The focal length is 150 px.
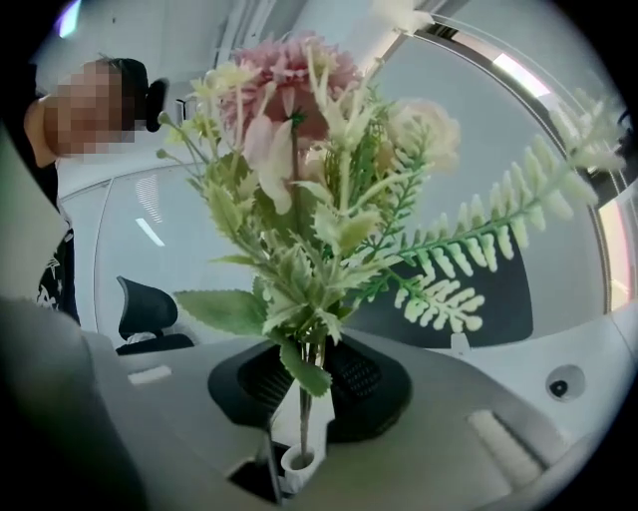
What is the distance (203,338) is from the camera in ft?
2.165

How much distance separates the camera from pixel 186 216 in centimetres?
83.1

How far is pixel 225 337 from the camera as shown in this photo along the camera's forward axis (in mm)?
718

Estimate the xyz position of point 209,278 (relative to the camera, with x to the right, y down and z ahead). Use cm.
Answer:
(-65.7, 16.5, 79.1)

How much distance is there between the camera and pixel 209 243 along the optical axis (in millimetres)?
863

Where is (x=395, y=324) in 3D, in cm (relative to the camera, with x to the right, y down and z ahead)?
(21.0, 20.0, 36.1)

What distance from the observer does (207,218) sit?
90.9 centimetres

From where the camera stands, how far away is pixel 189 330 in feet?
2.088

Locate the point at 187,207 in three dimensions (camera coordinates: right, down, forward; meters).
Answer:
(-0.928, -0.318, 0.852)

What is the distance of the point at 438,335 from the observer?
261mm

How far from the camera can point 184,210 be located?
83.5 cm

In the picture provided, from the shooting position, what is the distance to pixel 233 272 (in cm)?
87.5
